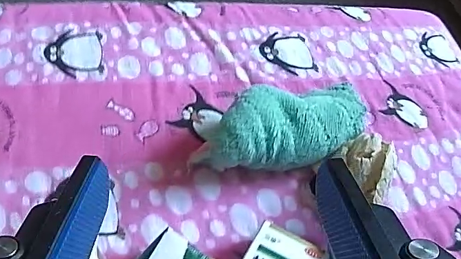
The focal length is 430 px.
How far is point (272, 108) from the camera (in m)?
0.290
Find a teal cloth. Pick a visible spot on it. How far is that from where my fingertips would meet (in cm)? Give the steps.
Where the fingertips would meet: at (211, 177), depth ~ 13.1 cm
Teal cloth: at (272, 129), depth ~ 28.2 cm
Ahead = object depth - fingertip depth = 28.2 - 13.1 = 15.1 cm
Right of the fingertips ~ 4.1 cm
Down from the fingertips ~ 0.8 cm
Total distance = sqrt(ahead**2 + right**2 + down**2) = sqrt(15.1**2 + 4.1**2 + 0.8**2) = 15.7 cm
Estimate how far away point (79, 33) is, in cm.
36.2
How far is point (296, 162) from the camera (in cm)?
29.9
